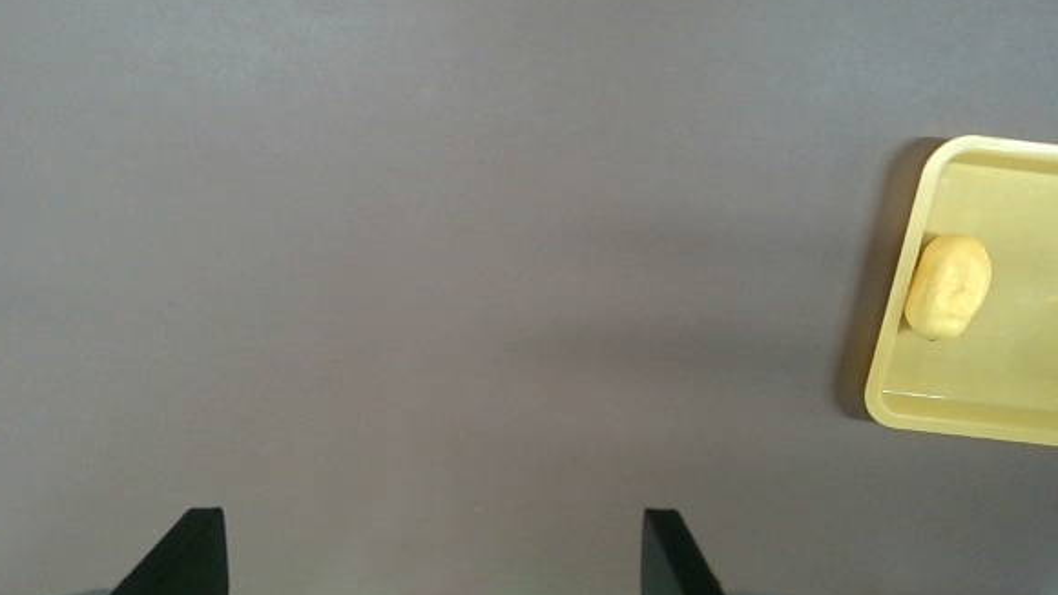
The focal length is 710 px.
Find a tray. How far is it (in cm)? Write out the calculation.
Location: (982, 382)
Edge pixels: (959, 432), (992, 137)
Size in the image = sqrt((992 - 959)^2 + (432 - 137)^2) = 297 px
True size ≈ 26.4 cm
Depth = focal length * true size / size in the image = 710 * 26.4 / 297 = 63.1 cm
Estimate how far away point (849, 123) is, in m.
0.60
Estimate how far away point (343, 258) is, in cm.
63.8
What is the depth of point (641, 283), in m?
0.63
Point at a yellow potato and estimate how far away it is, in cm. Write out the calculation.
Location: (954, 271)
Edge pixels: (929, 338), (968, 236)
Size in the image = sqrt((968 - 929)^2 + (338 - 236)^2) = 109 px
True size ≈ 9.2 cm
Depth = focal length * true size / size in the image = 710 * 9.2 / 109 = 59.9 cm
